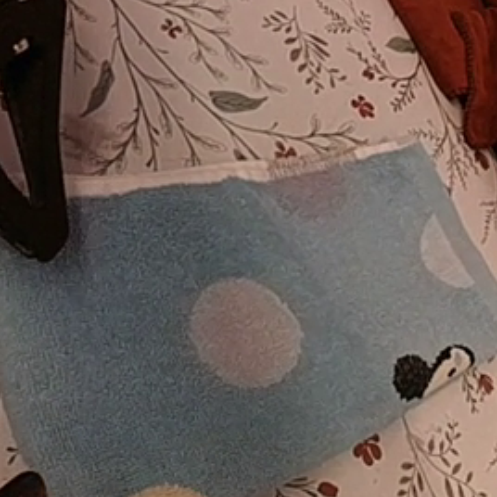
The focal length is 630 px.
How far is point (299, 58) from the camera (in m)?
0.36
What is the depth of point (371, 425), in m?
0.24
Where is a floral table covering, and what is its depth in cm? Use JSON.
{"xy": [234, 32], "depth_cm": 33.6}
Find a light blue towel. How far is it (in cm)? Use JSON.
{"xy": [234, 319], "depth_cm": 23.1}
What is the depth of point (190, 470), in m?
0.19
